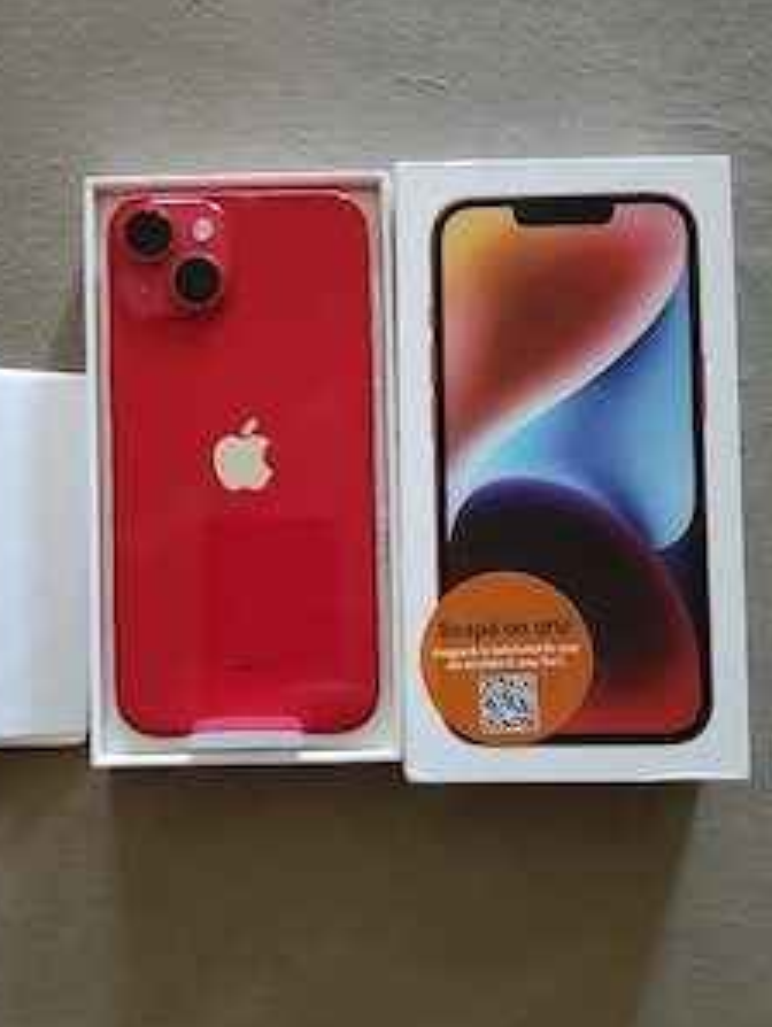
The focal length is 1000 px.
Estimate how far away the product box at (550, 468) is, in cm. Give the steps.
Edges: (566, 157), (578, 782)
Actual size across the view ≈ 17.1 cm
Apparent size = √((578 − 566)² + (782 − 157)²) = 625 px
Distance = focal length × actual size ÷ apparent size = 1000 × 17.1 ÷ 625 = 27.4 cm
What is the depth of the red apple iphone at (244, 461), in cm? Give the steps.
Edges: (238, 188), (248, 729)
Actual size across the view ≈ 14.8 cm
Apparent size = √((248 − 238)² + (729 − 188)²) = 541 px
Distance = focal length × actual size ÷ apparent size = 1000 × 14.8 ÷ 541 = 27.4 cm
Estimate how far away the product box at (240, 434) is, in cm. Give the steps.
Edges: (236, 175), (244, 764)
Actual size across the view ≈ 16.5 cm
Apparent size = √((244 − 236)² + (764 − 175)²) = 589 px
Distance = focal length × actual size ÷ apparent size = 1000 × 16.5 ÷ 589 = 28.0 cm
